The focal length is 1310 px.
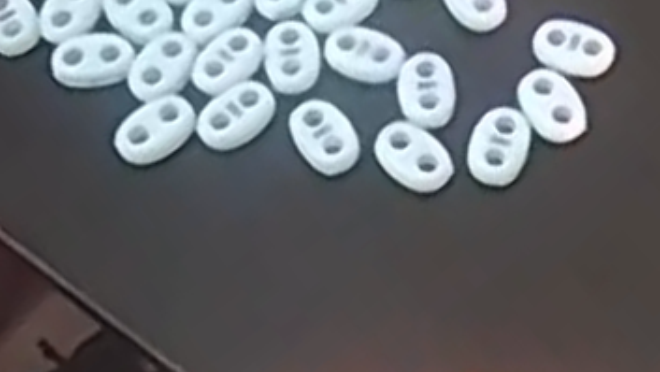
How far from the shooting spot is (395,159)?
346mm

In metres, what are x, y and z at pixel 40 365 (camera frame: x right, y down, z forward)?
(-0.243, 0.151, 1.134)

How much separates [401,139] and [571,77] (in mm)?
51

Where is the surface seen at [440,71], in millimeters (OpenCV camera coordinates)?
(30, -31, 356)

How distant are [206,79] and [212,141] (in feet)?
0.059

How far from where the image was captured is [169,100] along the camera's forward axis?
1.174ft

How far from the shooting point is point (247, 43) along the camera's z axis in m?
0.365

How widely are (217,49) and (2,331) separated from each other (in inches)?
31.51

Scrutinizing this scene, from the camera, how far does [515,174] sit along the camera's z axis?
0.344 meters

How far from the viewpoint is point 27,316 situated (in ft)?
3.662

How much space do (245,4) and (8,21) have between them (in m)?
0.066

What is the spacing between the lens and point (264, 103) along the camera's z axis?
35.8 centimetres

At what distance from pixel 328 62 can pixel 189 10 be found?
4.3cm

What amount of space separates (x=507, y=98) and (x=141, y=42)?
0.339ft

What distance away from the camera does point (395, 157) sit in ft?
1.134

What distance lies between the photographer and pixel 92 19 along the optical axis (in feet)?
1.235

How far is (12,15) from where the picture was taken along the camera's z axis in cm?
37.4

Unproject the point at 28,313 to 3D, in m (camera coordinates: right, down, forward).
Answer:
(-0.248, 0.105, 1.114)
